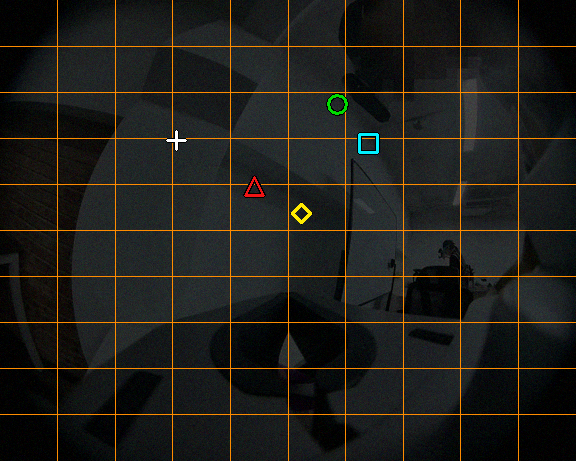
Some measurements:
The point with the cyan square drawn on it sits 57.8 in from the camera.
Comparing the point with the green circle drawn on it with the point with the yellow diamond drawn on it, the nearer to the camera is the point with the yellow diamond drawn on it.
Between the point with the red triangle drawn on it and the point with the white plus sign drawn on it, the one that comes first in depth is the point with the white plus sign drawn on it.
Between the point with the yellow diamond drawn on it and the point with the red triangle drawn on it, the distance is 13.3 in.
